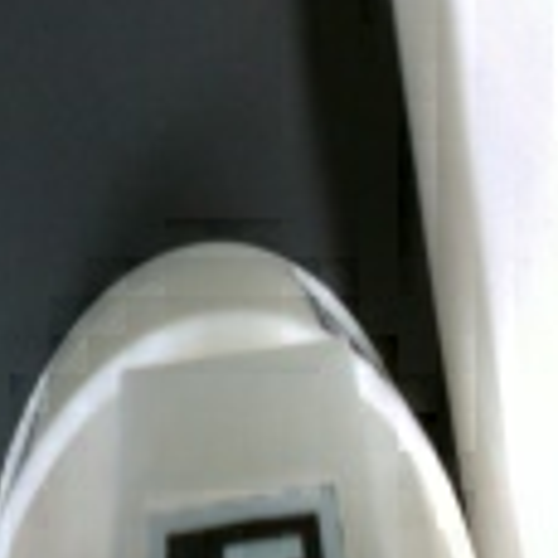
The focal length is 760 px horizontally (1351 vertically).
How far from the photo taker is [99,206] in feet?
0.50

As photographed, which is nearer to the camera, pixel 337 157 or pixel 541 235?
pixel 541 235

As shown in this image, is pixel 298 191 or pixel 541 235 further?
pixel 298 191

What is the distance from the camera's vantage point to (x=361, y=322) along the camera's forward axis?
0.17 metres

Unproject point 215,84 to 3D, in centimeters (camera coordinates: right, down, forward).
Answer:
(-1.2, -2.2, 15.2)

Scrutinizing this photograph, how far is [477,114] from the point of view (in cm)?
13.0

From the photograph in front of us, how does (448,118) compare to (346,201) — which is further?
(346,201)

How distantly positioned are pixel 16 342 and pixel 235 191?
4.8 centimetres

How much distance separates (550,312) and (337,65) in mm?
48

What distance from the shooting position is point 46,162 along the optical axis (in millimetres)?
148

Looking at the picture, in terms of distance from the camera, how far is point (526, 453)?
0.464ft

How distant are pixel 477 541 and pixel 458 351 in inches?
1.03

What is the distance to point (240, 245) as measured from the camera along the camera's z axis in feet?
0.51

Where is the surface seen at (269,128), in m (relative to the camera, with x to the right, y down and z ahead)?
(-0.002, -0.017, 0.155)

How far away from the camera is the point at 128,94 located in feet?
0.49

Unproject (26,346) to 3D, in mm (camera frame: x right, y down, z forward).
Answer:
(-51, 8, 153)

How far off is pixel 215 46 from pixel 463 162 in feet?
0.16

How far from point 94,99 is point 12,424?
0.04 m

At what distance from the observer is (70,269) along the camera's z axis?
0.499 feet

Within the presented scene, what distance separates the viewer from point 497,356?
0.452ft
